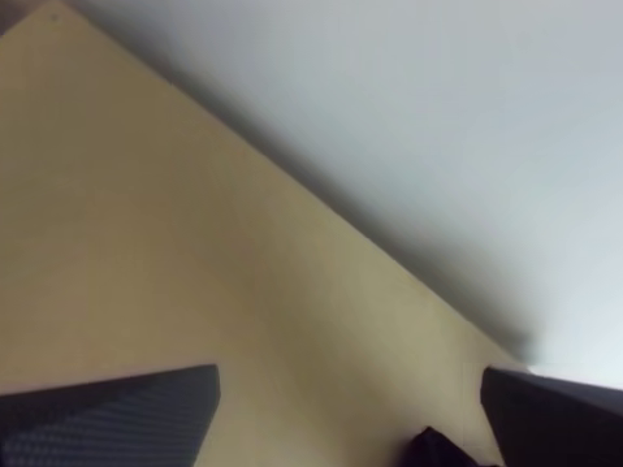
**Does the point at (386,338) lie beyond 14 inches of the camera?**
Yep

**Does the point at (314,415) lie beyond 26 inches of the camera?**
Nope

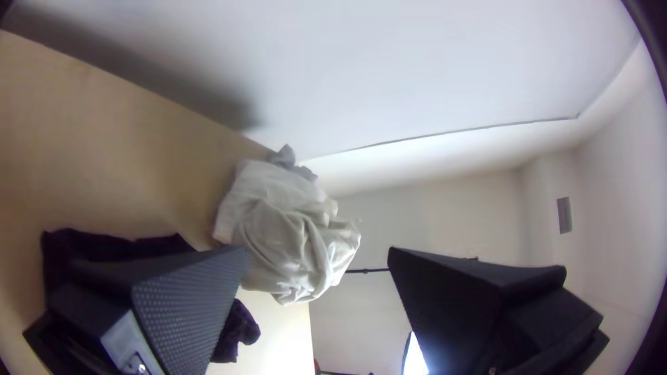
**Does the point at (310,112) lie beyond 54 inches of the camera?**
Nope

**Does the point at (239,190) lie beyond 30 inches of the camera?**
Nope

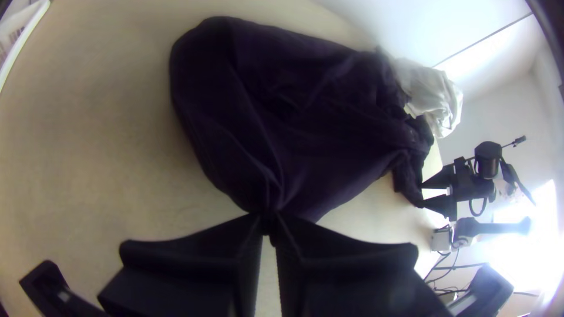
**Does the point at (143,198) lie beyond 10 inches of the camera?**
Nope

**Does the point at (143,198) lie beyond 10 inches of the camera?**
Nope

